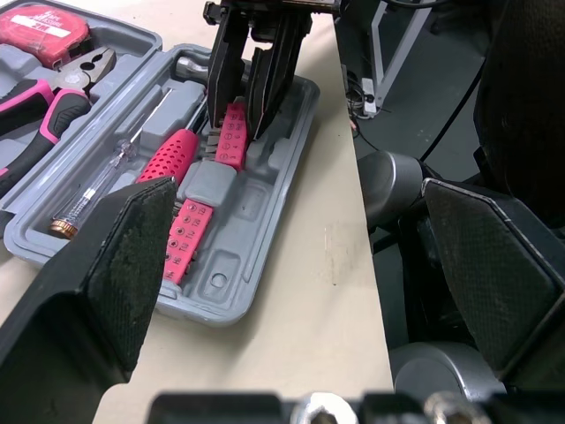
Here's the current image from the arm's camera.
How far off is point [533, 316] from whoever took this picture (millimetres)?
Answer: Roughly 60 millimetres
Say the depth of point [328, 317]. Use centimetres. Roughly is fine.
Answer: Roughly 18 centimetres
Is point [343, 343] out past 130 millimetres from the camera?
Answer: Yes
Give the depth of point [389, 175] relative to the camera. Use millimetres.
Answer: Roughly 295 millimetres
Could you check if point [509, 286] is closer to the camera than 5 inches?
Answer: Yes
